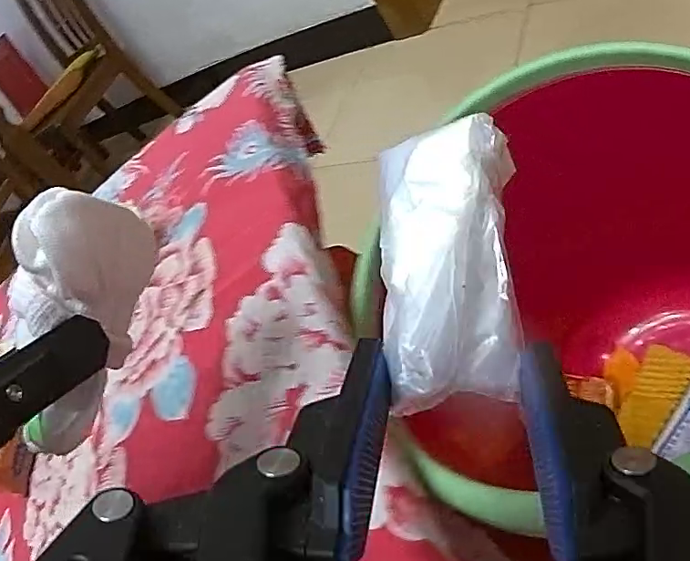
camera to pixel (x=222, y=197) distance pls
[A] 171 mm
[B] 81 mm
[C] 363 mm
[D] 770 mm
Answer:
C
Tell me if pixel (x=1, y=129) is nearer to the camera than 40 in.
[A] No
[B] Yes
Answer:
A
